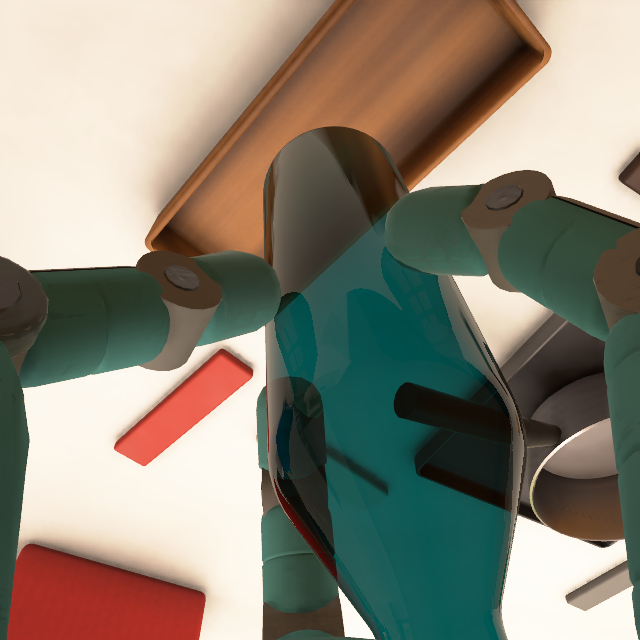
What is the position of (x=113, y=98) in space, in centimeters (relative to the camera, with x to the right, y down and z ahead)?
(-11.4, -12.2, 31.0)

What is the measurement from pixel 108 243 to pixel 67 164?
53 mm

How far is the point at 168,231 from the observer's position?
1.136ft

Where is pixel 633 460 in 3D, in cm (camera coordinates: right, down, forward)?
(4.1, 1.8, 7.3)

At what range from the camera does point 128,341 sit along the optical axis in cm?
11.0

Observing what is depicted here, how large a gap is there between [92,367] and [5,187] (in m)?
0.29

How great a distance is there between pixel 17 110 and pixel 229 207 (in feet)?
0.41

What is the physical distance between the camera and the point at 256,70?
11.90 inches

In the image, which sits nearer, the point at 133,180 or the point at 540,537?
the point at 133,180

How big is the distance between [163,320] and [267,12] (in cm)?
23.2

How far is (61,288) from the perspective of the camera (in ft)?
0.33

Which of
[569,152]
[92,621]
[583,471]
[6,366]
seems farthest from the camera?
[92,621]

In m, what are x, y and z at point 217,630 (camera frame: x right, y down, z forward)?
(-0.117, 0.355, 0.644)

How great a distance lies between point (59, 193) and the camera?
342 millimetres

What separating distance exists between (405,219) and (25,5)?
261mm

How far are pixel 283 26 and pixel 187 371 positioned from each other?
24.5cm

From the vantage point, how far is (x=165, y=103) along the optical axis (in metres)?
0.31

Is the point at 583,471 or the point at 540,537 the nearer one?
the point at 583,471

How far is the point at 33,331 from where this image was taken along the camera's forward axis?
3.62 inches

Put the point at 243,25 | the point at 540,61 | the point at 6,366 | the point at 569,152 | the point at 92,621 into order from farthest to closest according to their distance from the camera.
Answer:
the point at 92,621 → the point at 569,152 → the point at 243,25 → the point at 540,61 → the point at 6,366

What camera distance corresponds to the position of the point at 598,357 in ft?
1.36

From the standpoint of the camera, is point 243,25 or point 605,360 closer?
point 605,360

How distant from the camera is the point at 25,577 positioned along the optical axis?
20.31 inches
